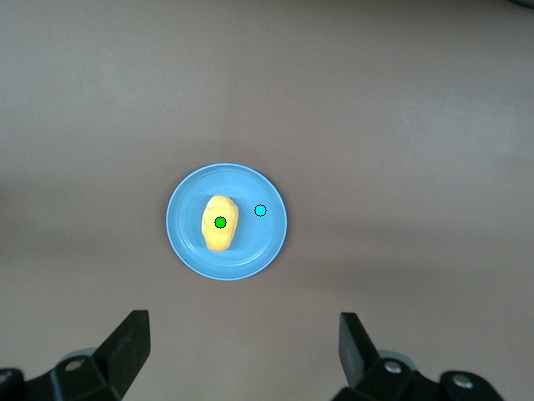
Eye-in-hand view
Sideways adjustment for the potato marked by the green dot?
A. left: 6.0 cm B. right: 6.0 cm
A. left: 6.0 cm

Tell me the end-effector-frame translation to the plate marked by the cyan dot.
Right: 0.0 cm; up: 0.1 cm; forward: 38.6 cm

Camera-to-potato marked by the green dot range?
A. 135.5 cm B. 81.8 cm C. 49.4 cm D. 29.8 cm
C. 49.4 cm

